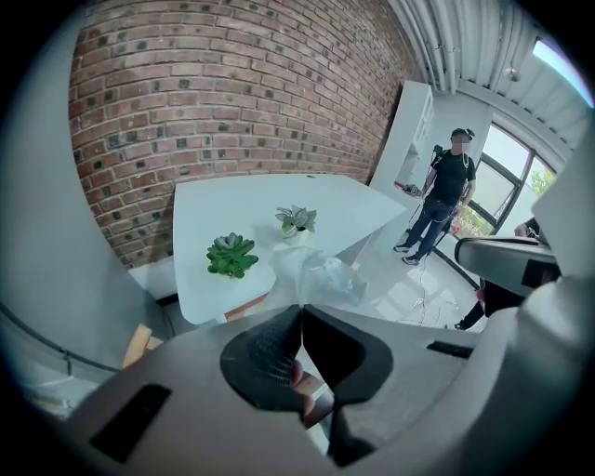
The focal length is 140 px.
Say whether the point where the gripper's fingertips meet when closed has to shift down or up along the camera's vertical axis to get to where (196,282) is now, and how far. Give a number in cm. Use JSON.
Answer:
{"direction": "down", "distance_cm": 2.4}

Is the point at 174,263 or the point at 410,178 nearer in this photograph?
the point at 174,263

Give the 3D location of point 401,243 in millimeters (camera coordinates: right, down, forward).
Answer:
(1623, 87, 1946)

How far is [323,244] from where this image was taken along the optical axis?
1.178 ft

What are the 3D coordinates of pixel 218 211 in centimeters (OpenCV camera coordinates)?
(-23.8, -7.7, 38.0)

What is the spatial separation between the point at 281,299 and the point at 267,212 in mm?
346

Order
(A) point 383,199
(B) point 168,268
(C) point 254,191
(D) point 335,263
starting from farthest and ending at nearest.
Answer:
1. (A) point 383,199
2. (B) point 168,268
3. (C) point 254,191
4. (D) point 335,263

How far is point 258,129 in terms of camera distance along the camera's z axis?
56.9cm

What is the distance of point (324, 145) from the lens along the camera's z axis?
34.12 inches

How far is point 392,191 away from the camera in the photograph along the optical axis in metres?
1.355

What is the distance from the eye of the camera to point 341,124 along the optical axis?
0.825 m

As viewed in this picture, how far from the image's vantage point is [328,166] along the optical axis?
3.343ft

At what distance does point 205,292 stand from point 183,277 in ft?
0.185

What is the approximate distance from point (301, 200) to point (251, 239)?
0.982ft

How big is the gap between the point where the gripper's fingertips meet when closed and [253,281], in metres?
0.156

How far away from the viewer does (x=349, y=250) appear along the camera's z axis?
0.942 metres

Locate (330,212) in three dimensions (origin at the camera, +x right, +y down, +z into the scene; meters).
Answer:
(0.119, -0.094, 0.514)

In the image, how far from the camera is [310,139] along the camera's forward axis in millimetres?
772

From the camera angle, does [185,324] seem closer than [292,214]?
No

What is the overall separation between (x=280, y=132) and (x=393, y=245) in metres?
1.703

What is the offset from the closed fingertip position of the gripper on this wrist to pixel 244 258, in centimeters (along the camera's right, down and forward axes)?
(-8.4, -2.4, 7.8)

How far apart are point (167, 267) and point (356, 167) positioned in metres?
1.701

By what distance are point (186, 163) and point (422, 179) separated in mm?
2807

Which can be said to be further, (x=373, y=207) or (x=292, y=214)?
(x=373, y=207)

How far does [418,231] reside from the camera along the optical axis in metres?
1.489

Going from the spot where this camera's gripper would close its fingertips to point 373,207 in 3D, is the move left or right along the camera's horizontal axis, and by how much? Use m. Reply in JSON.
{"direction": "right", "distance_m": 0.380}

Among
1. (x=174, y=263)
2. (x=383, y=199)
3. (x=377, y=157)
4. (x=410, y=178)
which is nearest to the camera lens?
(x=174, y=263)
